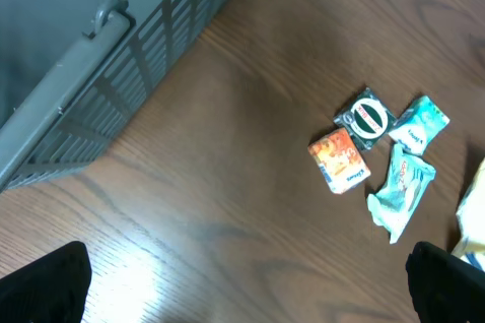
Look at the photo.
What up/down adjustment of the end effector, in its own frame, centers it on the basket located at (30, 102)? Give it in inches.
1.0 in up.
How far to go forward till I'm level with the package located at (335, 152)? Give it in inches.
12.3 in.
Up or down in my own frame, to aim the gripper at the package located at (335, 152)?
Down.
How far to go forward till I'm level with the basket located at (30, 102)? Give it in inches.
2.7 in.
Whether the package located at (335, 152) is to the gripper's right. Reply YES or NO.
YES.
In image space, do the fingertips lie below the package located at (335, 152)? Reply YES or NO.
YES.
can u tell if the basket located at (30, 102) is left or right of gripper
Left.
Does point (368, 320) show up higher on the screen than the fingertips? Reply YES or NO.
NO.
